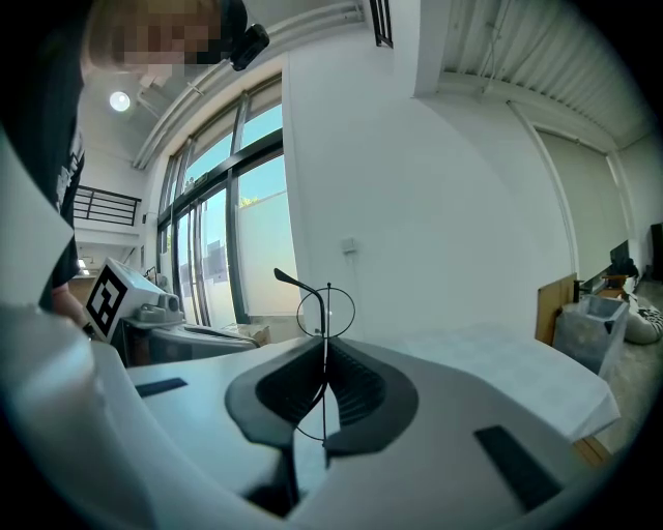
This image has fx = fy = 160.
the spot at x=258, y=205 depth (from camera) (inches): 59.5
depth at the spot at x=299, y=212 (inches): 39.5
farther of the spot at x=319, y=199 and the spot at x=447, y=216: spot at x=319, y=199
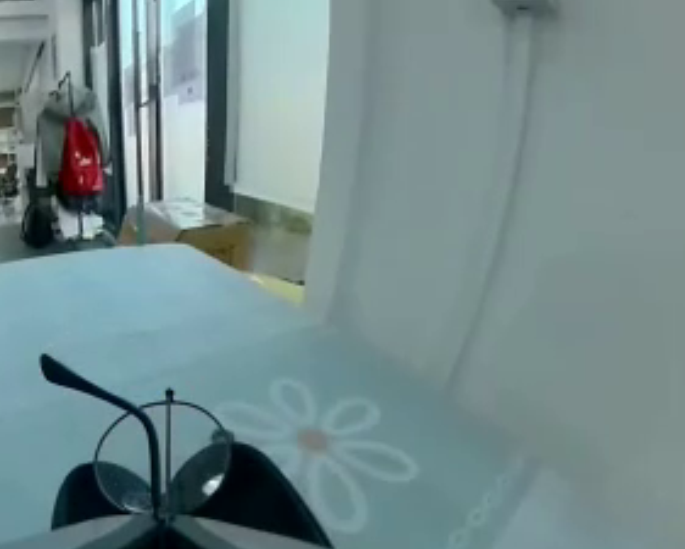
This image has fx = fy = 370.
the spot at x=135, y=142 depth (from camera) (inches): 88.1
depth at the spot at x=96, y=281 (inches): 18.2
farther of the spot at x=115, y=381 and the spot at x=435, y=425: spot at x=435, y=425
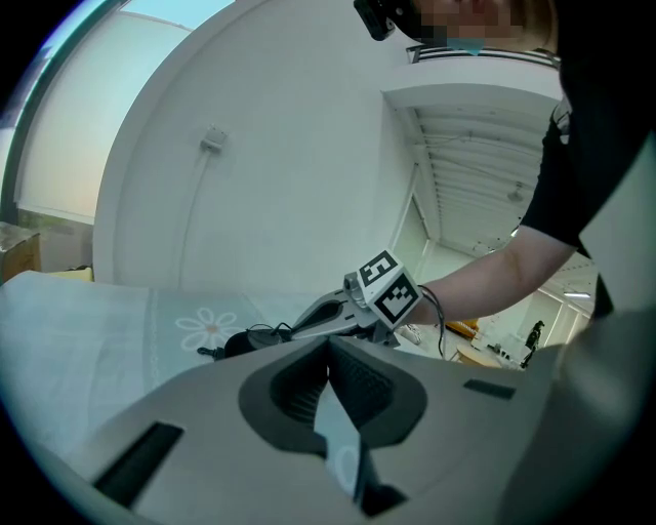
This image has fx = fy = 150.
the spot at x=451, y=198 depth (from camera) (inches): 84.7
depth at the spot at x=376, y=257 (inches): 8.8
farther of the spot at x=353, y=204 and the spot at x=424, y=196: spot at x=424, y=196
